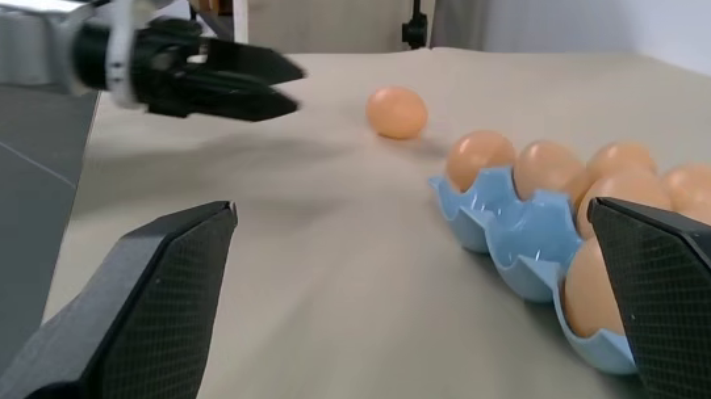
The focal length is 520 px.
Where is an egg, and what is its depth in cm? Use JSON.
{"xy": [394, 109], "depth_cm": 41.4}
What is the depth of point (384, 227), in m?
0.297
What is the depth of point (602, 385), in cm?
20.0
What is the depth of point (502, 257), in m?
0.242
